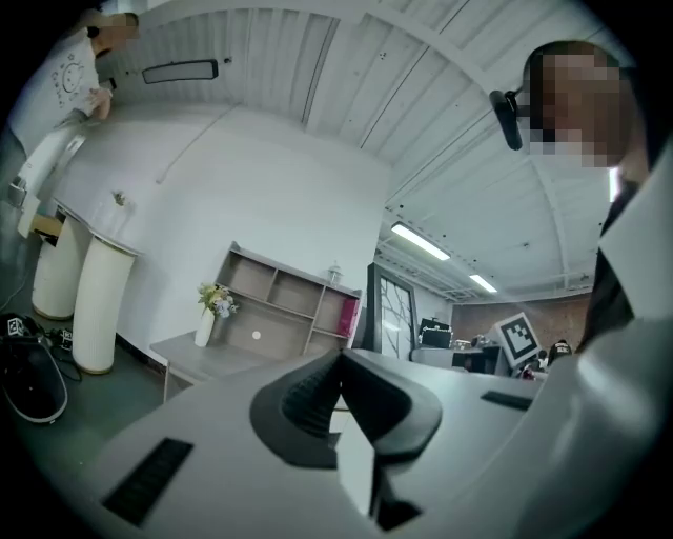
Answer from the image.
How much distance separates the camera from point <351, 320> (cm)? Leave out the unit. 95.8
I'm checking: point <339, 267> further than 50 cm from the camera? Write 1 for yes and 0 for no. 1
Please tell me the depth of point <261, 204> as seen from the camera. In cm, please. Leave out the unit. 106.8
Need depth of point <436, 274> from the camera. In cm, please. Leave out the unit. 364.9
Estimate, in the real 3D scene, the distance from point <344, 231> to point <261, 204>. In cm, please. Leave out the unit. 67.2
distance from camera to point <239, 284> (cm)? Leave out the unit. 92.5
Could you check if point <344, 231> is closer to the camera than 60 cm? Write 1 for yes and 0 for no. 0
